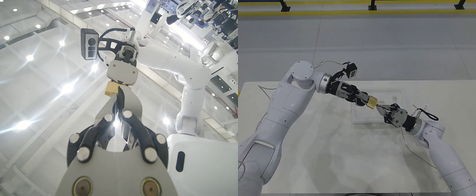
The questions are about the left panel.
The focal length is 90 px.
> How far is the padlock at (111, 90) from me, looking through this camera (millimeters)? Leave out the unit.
153
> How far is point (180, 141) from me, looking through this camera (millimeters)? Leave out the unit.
352
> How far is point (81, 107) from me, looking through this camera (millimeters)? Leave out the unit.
3923
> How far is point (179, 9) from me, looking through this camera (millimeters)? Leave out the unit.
1707
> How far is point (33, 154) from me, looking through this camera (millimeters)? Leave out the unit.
2770
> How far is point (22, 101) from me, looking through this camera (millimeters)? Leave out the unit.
2906
